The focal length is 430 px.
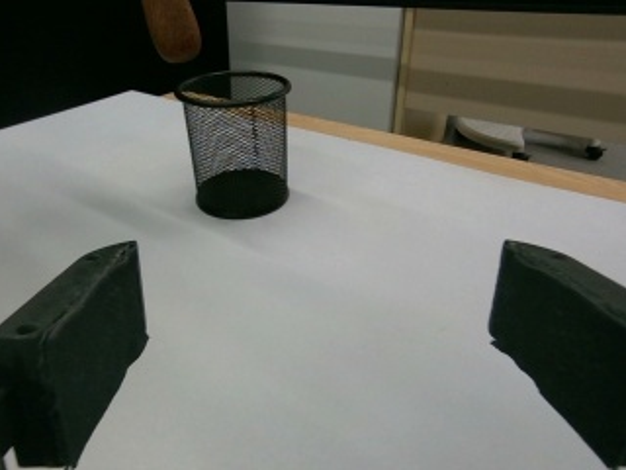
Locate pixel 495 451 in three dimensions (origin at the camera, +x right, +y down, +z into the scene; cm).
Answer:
(7.9, 9.4, 19.0)

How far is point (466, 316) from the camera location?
0.258m

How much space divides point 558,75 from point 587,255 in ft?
3.817

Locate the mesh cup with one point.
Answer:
[235,147]

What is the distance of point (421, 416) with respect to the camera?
0.203 metres

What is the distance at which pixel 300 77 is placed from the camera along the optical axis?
166.7 cm

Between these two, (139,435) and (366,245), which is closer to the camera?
(139,435)

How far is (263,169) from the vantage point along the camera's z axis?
33.3cm

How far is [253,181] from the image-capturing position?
33.4cm

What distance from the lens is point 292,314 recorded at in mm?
257

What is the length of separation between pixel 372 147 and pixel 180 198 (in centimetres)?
21.6

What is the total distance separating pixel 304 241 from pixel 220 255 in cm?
6.3

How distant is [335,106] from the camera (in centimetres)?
165.3

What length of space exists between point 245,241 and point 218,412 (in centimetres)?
14.3

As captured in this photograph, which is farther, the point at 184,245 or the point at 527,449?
the point at 184,245

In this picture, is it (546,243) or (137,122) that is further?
(137,122)

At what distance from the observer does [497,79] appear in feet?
4.400

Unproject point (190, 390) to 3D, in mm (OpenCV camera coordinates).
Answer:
(-62, 78, 210)
